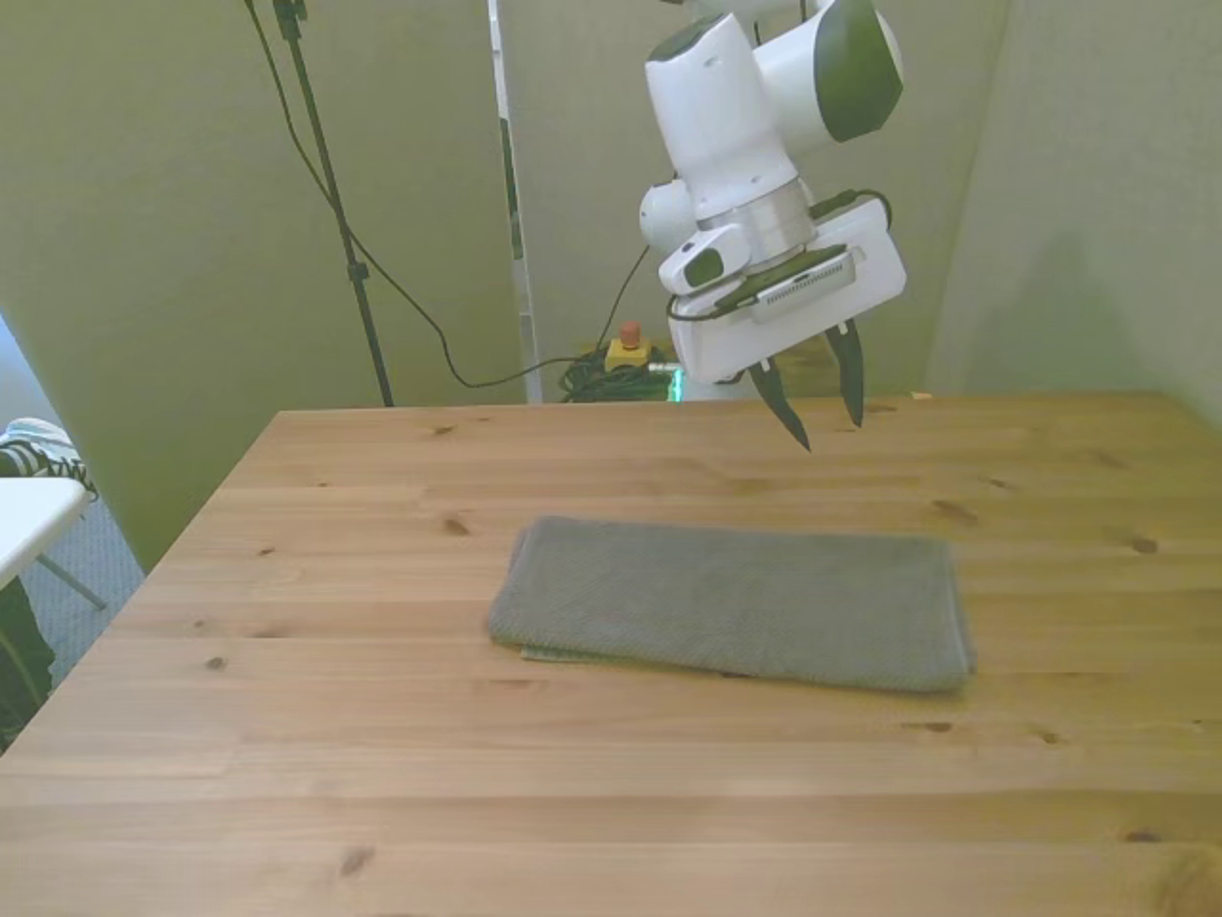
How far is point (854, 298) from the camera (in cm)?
61.8
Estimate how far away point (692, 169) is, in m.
0.566
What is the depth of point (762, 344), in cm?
62.0
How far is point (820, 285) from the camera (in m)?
0.611
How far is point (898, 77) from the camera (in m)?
0.574
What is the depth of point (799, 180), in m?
0.576
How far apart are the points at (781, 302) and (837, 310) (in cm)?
4.8
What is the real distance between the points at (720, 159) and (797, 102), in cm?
9.5
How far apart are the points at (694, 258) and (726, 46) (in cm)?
14.7
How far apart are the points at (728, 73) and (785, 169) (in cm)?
8.0
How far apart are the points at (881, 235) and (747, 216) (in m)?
0.121
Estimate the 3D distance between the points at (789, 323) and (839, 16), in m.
0.228
